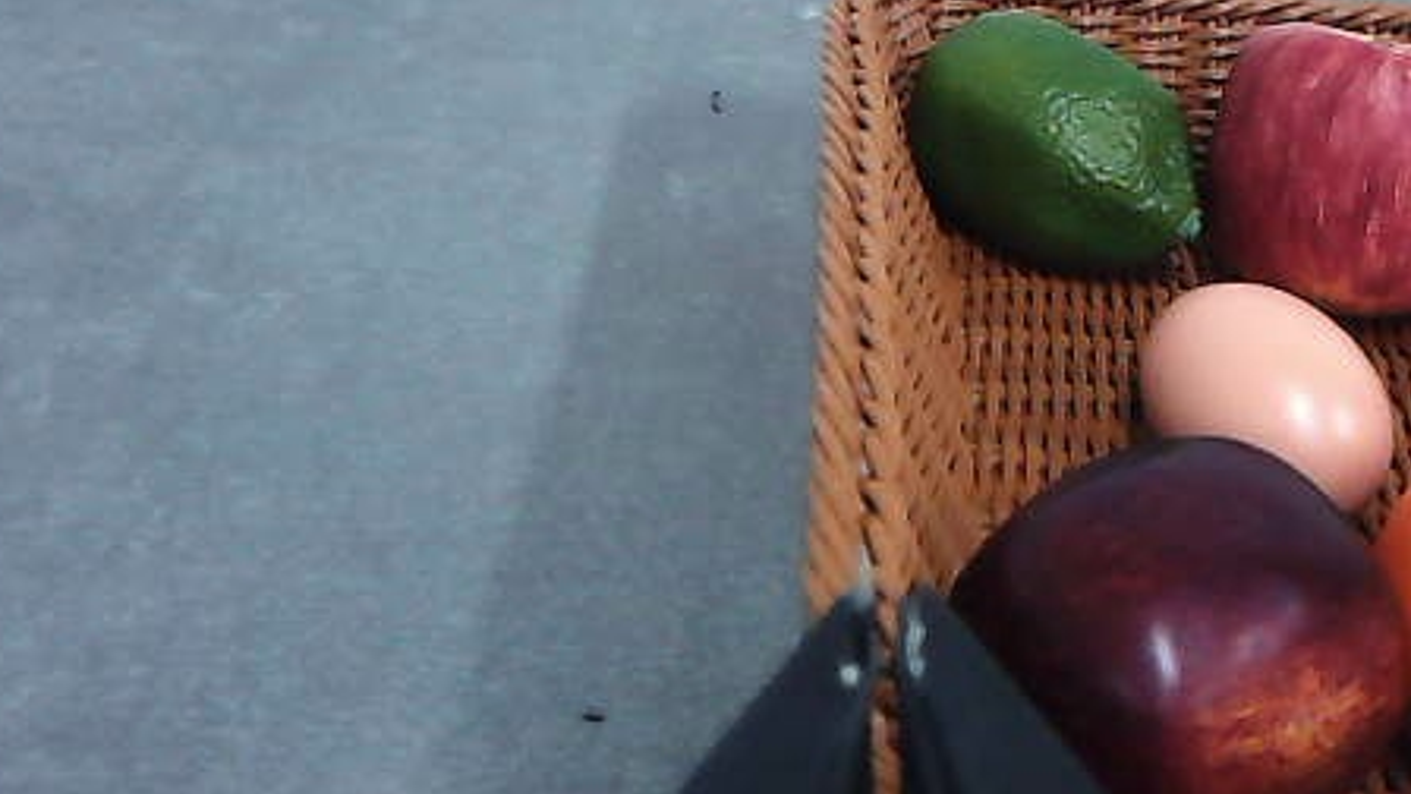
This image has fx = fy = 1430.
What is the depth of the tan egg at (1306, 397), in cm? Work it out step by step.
Physical size ≈ 5.3 cm
Opposite edges: (1148, 334), (1393, 433)
Size in the image = √((1393 − 1148)² + (433 − 334)²) = 264 px
Distance = focal length × physical size / size in the image = 1430 × 5.3 / 264 = 28.7 cm
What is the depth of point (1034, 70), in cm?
35.4
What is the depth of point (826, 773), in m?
0.09
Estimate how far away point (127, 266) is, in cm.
35.7
